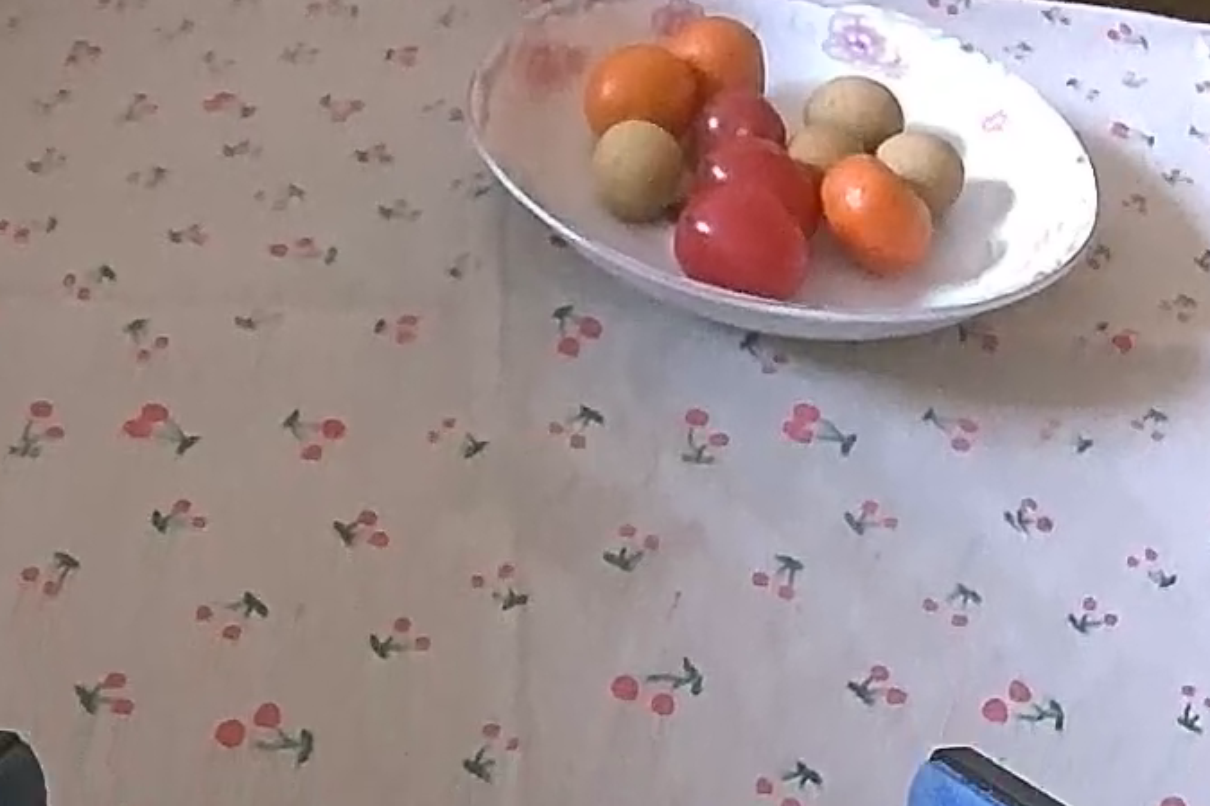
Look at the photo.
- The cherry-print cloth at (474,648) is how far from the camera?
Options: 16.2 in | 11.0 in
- 11.0 in
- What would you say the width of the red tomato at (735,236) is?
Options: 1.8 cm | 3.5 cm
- 3.5 cm
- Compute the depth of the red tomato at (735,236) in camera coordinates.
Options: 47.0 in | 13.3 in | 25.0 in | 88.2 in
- 13.3 in
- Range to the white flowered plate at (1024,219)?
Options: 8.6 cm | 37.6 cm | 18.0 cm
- 37.6 cm
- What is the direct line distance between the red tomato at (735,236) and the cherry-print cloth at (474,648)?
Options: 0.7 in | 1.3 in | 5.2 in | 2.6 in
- 5.2 in
